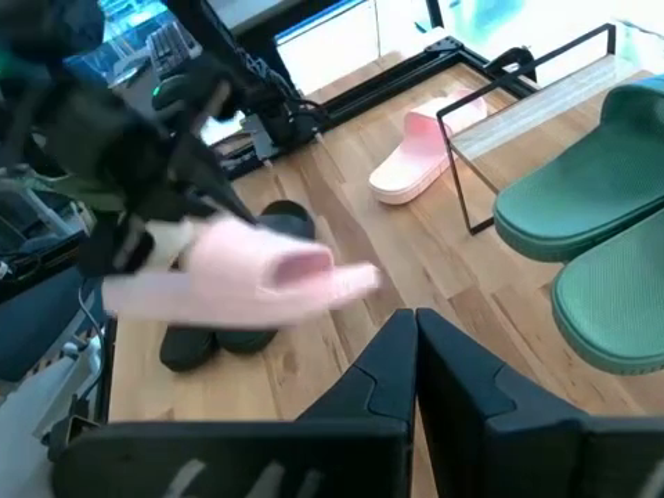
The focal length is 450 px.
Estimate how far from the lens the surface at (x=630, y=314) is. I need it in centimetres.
23.4 centimetres from the camera.
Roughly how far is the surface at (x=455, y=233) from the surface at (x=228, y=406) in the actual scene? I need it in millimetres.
About 349 millimetres apart.
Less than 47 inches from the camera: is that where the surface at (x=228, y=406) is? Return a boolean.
true
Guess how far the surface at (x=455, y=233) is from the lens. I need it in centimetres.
It's roughly 57.2 centimetres from the lens.
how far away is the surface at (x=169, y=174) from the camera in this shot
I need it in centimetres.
Around 32.8 centimetres.
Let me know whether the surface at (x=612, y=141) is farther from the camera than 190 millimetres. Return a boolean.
true
